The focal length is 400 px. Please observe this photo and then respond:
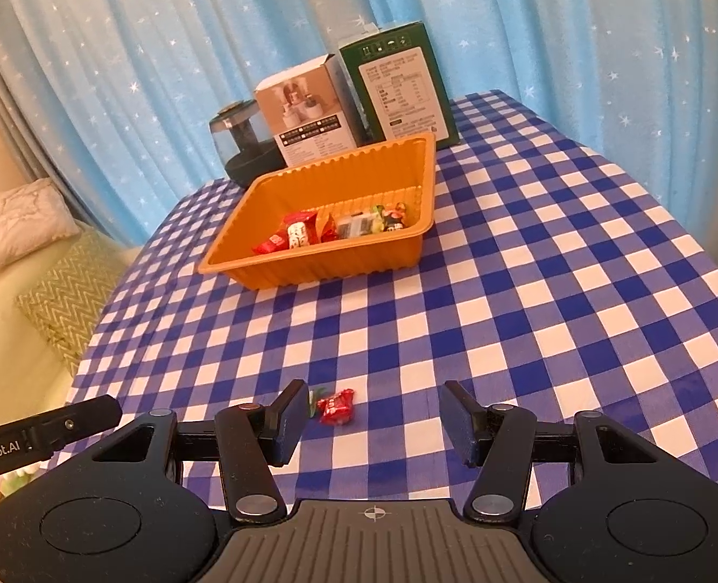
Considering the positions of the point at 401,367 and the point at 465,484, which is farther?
the point at 401,367

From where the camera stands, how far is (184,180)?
1.179 m

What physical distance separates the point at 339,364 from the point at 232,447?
0.912ft

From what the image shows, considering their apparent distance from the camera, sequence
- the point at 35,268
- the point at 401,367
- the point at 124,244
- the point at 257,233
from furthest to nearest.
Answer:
1. the point at 124,244
2. the point at 35,268
3. the point at 257,233
4. the point at 401,367

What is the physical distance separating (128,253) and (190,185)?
0.456 meters

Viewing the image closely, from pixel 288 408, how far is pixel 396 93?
0.537 meters

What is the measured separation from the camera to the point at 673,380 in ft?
0.699

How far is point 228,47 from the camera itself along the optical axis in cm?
83.5

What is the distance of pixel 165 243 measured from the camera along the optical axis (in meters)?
0.726

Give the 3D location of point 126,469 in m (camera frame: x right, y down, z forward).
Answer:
(-0.044, 0.033, 0.061)

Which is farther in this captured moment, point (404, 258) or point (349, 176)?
point (349, 176)

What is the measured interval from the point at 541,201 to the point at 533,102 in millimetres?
549

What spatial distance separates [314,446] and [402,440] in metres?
0.070

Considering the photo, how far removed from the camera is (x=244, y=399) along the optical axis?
359mm

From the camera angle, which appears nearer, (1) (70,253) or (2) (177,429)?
(2) (177,429)

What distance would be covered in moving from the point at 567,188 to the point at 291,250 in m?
0.319

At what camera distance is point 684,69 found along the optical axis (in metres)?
0.568

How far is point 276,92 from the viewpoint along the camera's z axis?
60.8 cm

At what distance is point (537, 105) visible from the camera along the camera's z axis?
0.800 metres

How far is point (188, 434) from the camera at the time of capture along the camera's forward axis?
83 millimetres

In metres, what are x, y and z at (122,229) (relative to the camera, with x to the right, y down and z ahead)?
(-0.960, -0.251, 1.420)

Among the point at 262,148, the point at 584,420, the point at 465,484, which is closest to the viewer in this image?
the point at 584,420

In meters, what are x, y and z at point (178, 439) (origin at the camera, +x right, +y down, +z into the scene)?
(-0.042, 0.034, 0.081)
